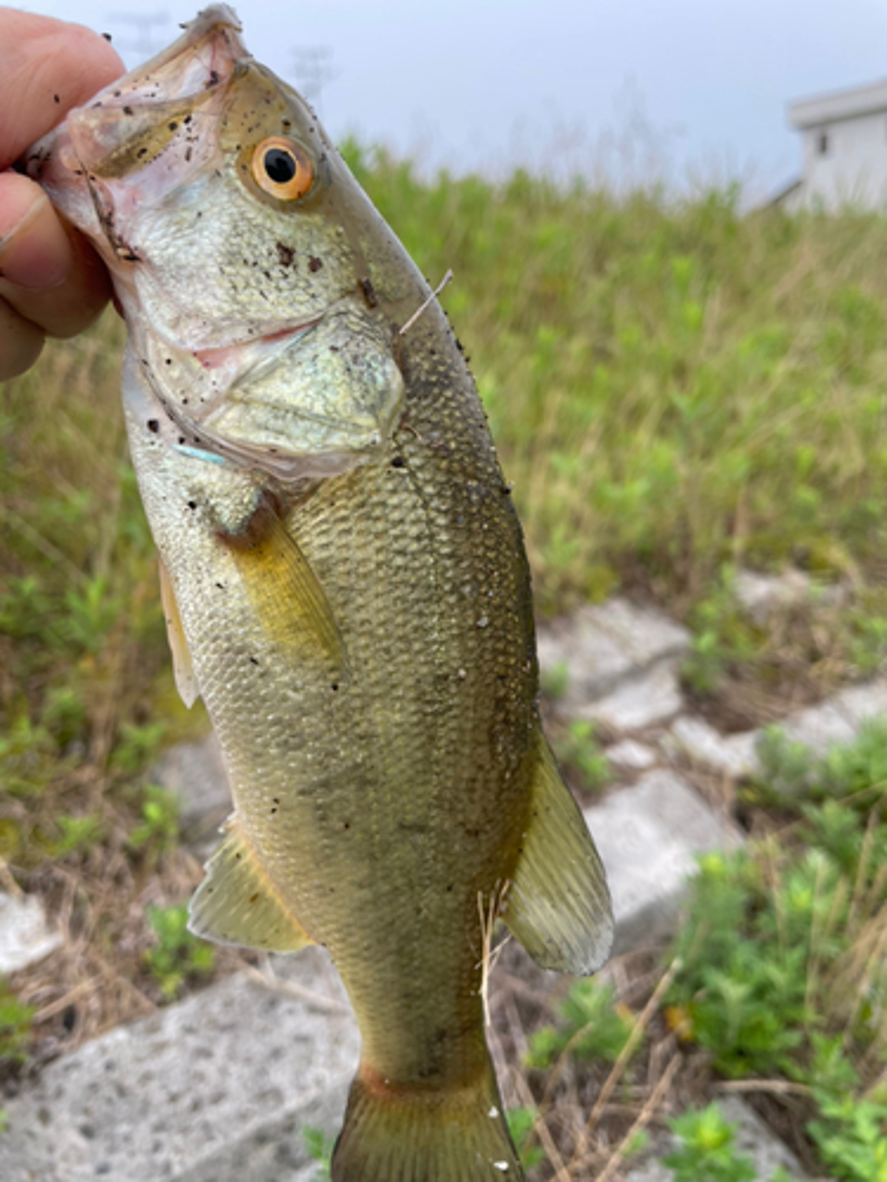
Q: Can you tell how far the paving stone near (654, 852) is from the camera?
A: ~1036 millimeters
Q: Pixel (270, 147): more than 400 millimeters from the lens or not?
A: yes
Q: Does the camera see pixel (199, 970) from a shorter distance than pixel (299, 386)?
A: no
